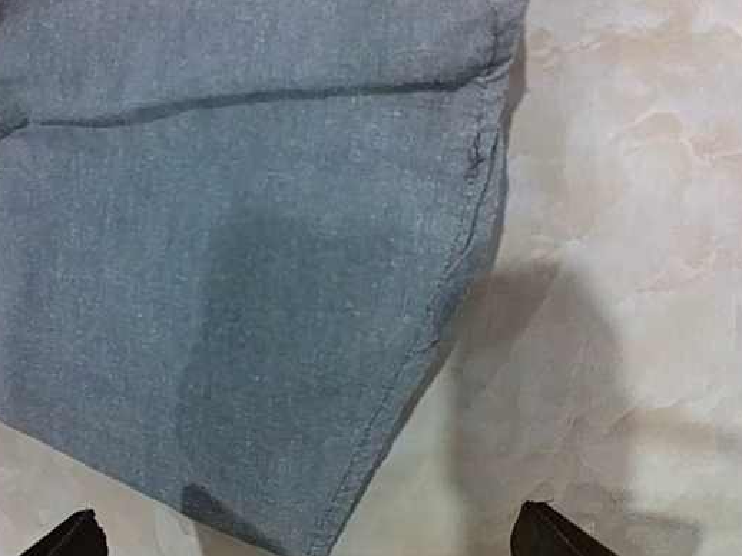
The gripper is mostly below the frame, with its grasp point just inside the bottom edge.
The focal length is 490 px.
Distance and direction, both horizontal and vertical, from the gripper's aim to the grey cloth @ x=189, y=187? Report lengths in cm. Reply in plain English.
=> Needs 3.0 centimeters left and 6.1 centimeters up to point at the grey cloth.
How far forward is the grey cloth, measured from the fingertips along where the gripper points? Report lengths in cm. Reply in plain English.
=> Around 5.8 centimeters forward.
